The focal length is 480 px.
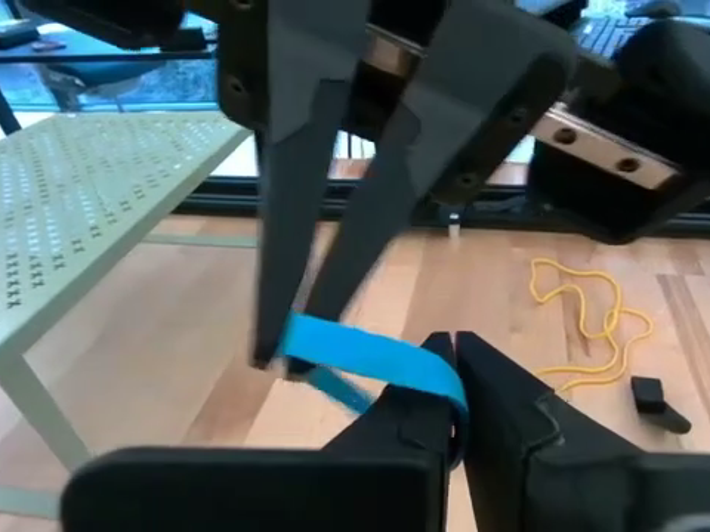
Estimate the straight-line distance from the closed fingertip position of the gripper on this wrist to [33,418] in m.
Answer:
0.246

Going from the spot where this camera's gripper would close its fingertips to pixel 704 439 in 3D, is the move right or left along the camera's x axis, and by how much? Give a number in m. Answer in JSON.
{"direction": "right", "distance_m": 0.218}

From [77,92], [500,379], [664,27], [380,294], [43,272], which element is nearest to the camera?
[500,379]

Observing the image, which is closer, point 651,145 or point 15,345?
point 651,145

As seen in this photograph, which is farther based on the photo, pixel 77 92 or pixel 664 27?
pixel 77 92

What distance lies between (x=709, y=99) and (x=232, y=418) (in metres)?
0.359

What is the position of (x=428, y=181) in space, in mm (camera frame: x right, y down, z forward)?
(14, -16, 89)

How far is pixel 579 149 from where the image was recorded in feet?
0.404

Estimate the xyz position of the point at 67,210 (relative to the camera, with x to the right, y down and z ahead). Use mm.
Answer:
(-195, -38, 347)

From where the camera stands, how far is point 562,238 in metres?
0.506

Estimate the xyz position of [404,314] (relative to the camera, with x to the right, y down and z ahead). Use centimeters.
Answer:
(4.7, 4.5, 44.2)

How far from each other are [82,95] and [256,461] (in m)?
3.593

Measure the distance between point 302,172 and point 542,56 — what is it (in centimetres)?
5.3

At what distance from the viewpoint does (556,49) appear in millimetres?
91

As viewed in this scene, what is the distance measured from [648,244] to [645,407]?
0.231 meters

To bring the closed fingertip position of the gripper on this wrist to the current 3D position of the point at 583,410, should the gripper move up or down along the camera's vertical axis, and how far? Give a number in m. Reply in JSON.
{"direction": "down", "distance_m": 0.086}

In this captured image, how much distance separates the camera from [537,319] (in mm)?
414

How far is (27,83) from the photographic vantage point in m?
2.967

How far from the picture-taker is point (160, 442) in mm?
366

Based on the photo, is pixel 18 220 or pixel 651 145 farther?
pixel 18 220

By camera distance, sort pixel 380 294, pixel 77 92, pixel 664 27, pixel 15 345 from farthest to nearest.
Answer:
pixel 77 92 > pixel 380 294 > pixel 15 345 > pixel 664 27

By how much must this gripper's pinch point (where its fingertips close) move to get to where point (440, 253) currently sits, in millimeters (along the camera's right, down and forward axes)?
(71, -34, 403)

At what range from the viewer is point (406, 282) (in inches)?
18.84

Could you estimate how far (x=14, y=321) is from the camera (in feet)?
0.829

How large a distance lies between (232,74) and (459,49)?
57 millimetres

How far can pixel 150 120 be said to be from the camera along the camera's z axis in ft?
1.591

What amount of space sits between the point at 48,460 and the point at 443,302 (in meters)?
0.333
